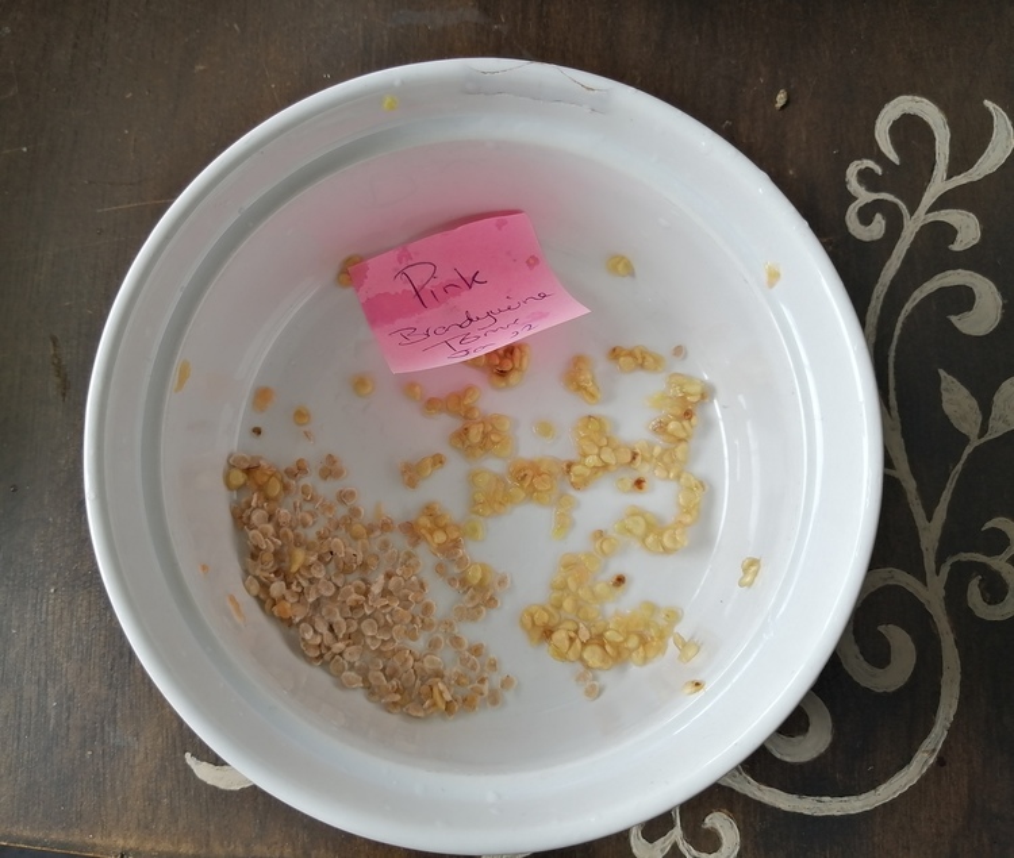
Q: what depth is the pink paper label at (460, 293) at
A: 31.2cm
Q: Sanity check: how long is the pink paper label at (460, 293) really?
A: 4.9cm
